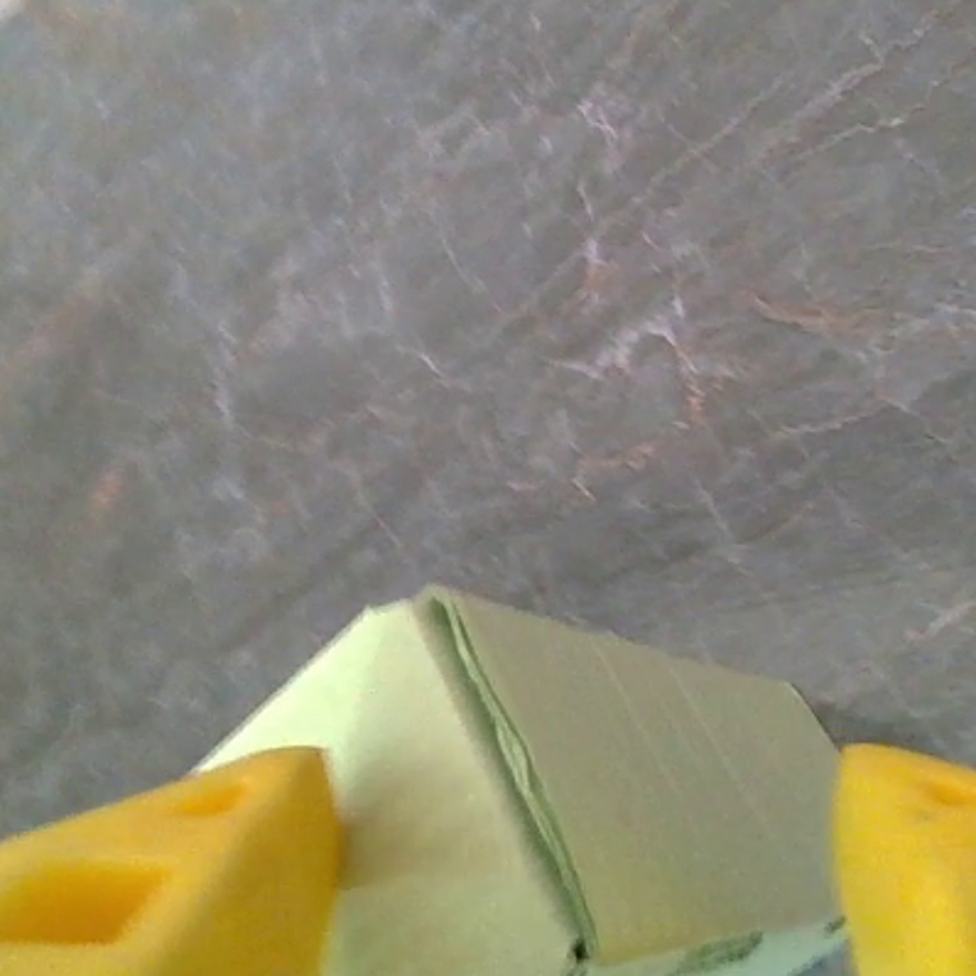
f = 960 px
The straight-line distance between the gripper tips and the paper box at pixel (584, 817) is 0.006 meters.
